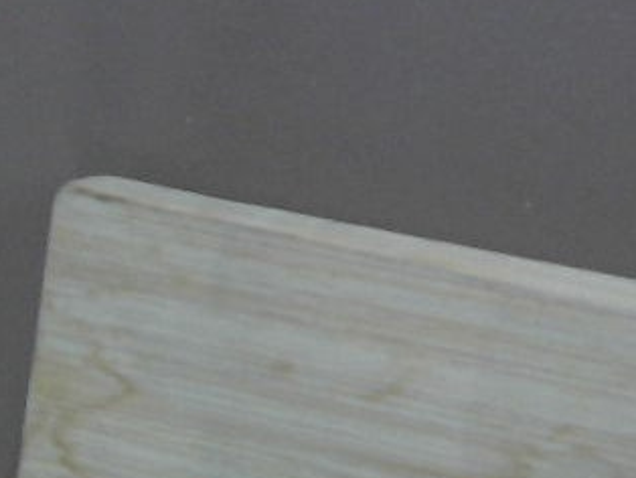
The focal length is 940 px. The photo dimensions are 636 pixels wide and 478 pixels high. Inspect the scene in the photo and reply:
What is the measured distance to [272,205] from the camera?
0.593 ft

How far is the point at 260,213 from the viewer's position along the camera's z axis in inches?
6.75

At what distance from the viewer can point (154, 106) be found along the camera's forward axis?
18.3cm

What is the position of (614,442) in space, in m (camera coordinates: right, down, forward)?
(0.051, 0.035, 0.158)

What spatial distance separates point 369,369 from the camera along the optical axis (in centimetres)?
16.6

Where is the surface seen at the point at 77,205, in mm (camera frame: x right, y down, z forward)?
(-43, -6, 173)

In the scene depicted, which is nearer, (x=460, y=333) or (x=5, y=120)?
(x=460, y=333)

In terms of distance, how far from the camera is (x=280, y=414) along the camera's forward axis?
17.0 cm

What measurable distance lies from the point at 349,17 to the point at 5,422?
0.11 meters

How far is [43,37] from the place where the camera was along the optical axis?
0.19 m

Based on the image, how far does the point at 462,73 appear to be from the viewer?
171 mm

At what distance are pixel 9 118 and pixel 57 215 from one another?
0.03 m

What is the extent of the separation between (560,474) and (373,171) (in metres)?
0.06

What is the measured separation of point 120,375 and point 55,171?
0.04m

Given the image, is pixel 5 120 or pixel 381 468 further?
pixel 5 120

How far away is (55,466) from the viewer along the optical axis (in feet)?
0.60

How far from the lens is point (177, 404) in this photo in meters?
0.17

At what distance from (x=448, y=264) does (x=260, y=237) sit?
0.03 metres

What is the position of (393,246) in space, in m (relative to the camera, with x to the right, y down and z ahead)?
(0.014, 0.001, 0.167)

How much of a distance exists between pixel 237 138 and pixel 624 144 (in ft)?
0.24
